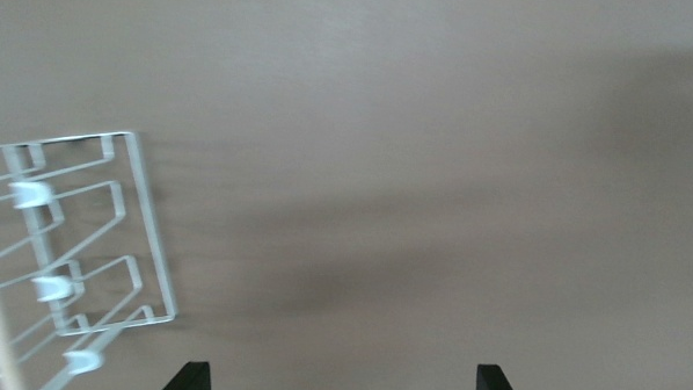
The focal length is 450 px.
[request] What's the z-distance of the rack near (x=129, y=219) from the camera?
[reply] 51.8 centimetres
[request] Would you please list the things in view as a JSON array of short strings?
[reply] ["white wire rack", "plain greyish-brown surface", "black gripper fingertips"]
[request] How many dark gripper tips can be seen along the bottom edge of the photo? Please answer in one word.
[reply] Two
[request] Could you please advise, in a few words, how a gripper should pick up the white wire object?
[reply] Grip its outer frame gently.
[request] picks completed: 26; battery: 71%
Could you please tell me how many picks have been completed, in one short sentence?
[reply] 26 picks have been completed.
